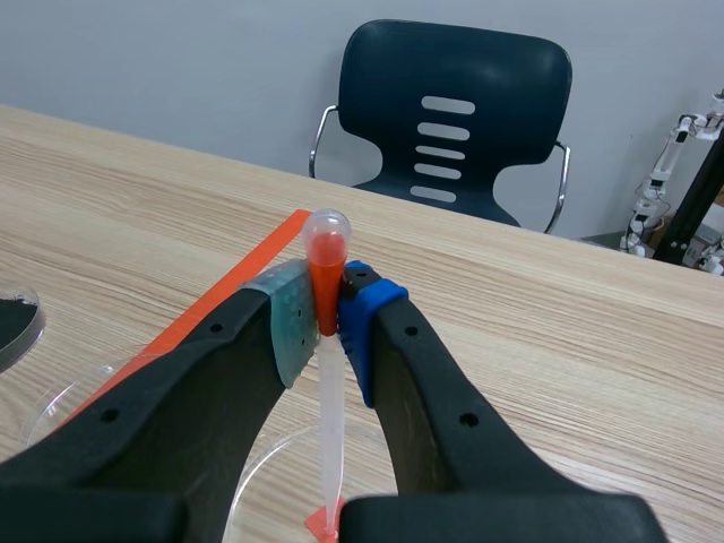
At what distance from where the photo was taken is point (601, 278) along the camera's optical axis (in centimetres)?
34.8

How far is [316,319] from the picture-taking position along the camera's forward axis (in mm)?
122

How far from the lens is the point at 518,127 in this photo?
86.5cm

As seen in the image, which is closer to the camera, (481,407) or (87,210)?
(481,407)

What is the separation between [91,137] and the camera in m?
0.499

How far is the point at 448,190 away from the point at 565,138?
1.795 ft

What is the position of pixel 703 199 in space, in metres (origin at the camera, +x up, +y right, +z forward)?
(0.223, 1.070, 1.397)

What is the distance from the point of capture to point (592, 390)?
259 millimetres

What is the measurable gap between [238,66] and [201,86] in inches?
3.56

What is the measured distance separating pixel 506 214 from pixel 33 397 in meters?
0.914

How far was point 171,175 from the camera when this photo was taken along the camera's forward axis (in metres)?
0.437

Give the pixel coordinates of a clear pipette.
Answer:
(327, 373)

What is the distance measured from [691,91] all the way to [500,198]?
2.041 feet

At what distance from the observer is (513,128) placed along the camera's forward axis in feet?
2.853

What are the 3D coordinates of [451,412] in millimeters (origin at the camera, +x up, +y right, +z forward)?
(-22, 13, 66)

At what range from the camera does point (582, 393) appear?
0.844 ft

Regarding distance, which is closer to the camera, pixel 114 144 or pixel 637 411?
pixel 637 411

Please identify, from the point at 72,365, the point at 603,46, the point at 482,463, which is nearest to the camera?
the point at 482,463
